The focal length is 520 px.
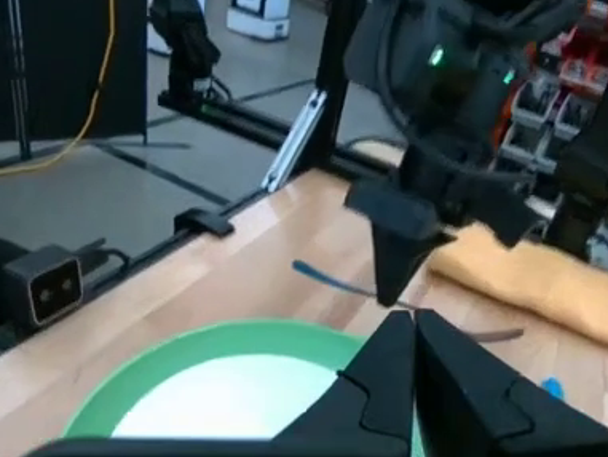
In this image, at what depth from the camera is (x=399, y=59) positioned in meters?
0.307

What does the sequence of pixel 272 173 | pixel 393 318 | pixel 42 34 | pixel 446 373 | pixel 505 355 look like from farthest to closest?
pixel 42 34
pixel 272 173
pixel 505 355
pixel 393 318
pixel 446 373

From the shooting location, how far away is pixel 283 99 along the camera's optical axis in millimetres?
3354

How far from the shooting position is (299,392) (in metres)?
0.304

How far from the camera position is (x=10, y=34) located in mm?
2107

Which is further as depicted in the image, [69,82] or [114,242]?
[69,82]

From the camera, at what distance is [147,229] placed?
1.987 metres

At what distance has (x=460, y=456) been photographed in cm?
6.8

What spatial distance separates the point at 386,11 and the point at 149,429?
0.896 ft

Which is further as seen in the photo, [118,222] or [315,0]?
[315,0]

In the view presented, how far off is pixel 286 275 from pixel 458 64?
27.5 centimetres

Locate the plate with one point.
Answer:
(152, 384)

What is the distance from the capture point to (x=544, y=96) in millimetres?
2050

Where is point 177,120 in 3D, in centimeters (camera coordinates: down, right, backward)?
(-58.7, -67.7, -293.2)

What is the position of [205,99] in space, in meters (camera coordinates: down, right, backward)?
(-0.196, -0.148, -0.818)

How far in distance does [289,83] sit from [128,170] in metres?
1.631

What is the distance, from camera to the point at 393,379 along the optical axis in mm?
71

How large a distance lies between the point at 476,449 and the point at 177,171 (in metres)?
2.442
